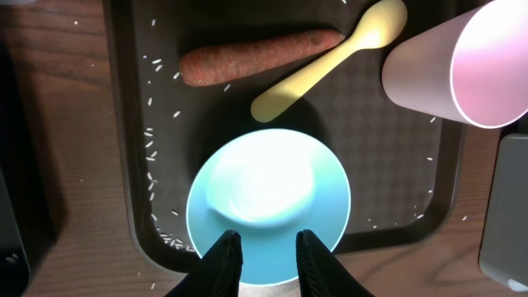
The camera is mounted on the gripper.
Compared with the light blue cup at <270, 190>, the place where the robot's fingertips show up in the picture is lower.
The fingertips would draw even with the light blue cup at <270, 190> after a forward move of 12 cm.
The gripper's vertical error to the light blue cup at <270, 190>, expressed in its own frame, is 6 cm down.
